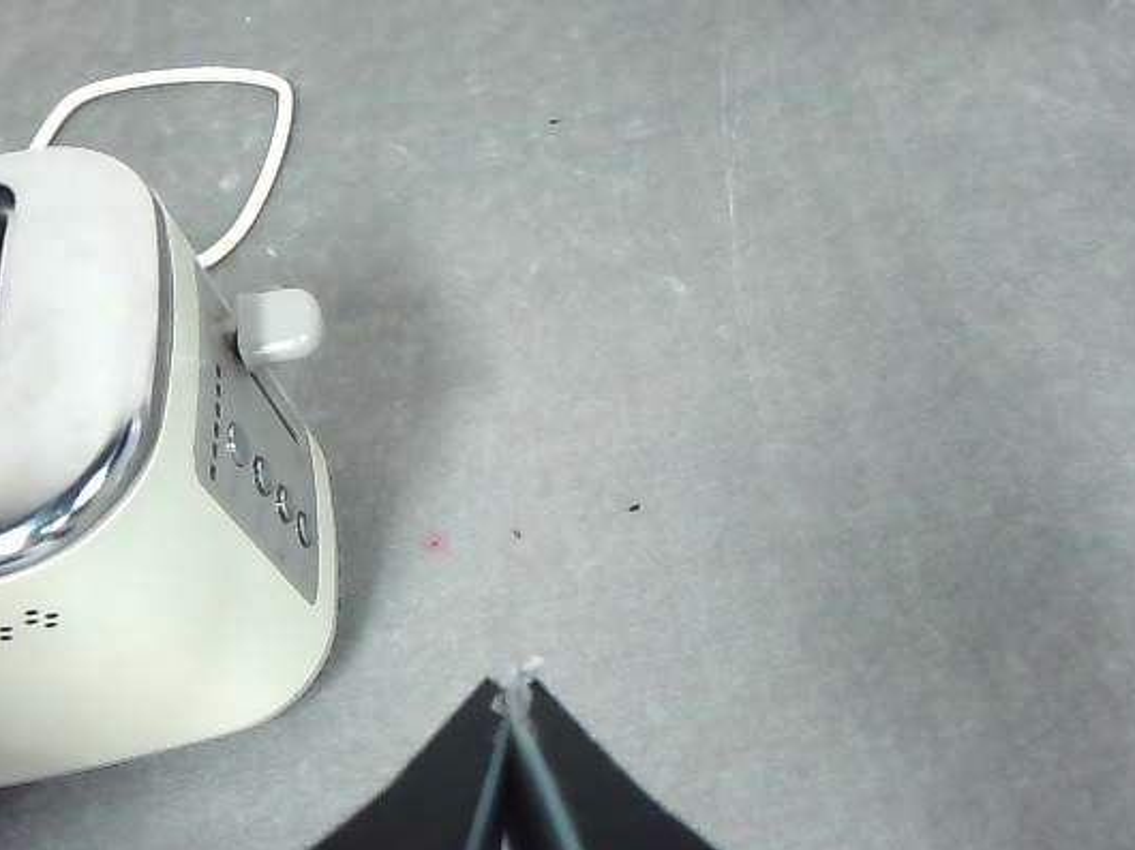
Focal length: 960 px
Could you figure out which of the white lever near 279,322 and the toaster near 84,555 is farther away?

the white lever

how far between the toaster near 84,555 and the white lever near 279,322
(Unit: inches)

4.2 inches

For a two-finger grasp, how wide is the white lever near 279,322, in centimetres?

2.8 centimetres

